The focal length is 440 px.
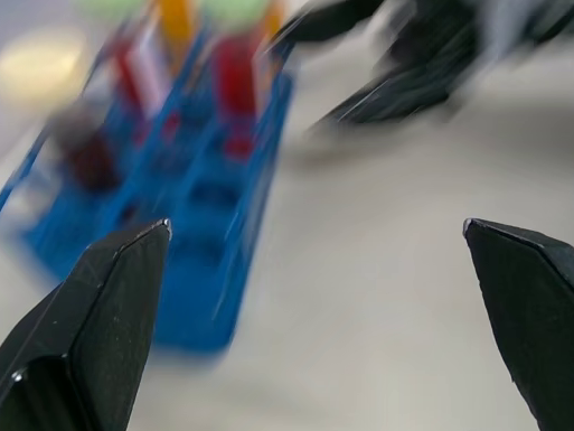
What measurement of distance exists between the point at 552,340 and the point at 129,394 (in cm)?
7.3

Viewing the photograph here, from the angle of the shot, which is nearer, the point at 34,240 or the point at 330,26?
the point at 34,240

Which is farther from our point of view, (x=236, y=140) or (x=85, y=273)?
(x=236, y=140)

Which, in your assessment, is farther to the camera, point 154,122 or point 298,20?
point 298,20

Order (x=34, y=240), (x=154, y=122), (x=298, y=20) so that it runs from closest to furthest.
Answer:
1. (x=34, y=240)
2. (x=154, y=122)
3. (x=298, y=20)

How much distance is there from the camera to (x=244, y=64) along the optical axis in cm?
22.7

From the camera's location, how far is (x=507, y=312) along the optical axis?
0.287 ft

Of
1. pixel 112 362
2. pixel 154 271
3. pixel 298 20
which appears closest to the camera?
pixel 112 362

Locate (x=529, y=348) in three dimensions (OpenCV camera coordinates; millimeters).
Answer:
(44, 24, 80)

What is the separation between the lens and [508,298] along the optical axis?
87mm

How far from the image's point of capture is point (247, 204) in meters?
0.223

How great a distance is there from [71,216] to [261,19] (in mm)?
138

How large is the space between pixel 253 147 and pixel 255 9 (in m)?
0.073

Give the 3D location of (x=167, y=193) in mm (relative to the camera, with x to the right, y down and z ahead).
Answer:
(-64, -12, 233)

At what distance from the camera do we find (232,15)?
0.673ft

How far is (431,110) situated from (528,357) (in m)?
0.197

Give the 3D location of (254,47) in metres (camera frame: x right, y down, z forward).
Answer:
(-0.016, -0.085, 0.221)

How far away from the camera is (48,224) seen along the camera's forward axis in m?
0.219

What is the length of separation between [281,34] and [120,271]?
0.850 feet

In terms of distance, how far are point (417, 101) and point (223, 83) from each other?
0.108 metres

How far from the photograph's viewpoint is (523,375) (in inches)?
3.24

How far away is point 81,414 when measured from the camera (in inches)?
2.50

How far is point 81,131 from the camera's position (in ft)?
0.620
